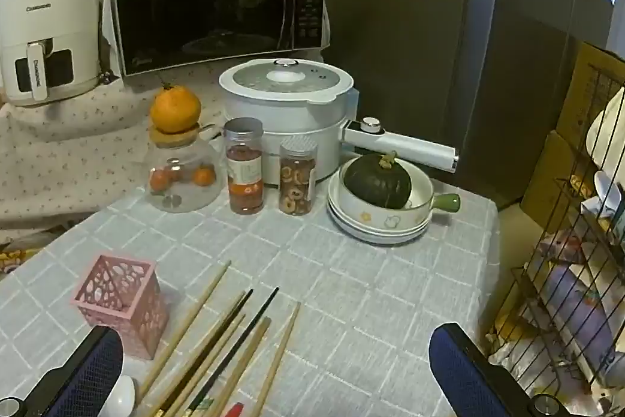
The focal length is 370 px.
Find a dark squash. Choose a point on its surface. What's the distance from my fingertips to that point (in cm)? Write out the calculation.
Where the fingertips would meet: pixel (280, 323), depth ≈ 12.9 cm
Dark squash: pixel (376, 180), depth ≈ 50.7 cm
Forward = object depth - fingertip depth = 50.7 - 12.9 = 37.8 cm
Right of the fingertips ≈ 13.9 cm
Down from the fingertips ≈ -9.4 cm
Distance = √(forward² + right² + down²) = √(37.8² + 13.9² + (-9.4)²) = 41.4 cm
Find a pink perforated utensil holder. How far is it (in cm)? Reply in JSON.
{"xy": [120, 294], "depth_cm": 41.3}
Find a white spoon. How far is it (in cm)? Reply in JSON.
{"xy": [120, 402], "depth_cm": 34.5}
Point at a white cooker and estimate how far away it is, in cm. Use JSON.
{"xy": [296, 96], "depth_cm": 53.5}
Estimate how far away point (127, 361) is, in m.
0.389
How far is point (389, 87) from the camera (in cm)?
86.3
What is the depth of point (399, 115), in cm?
86.5
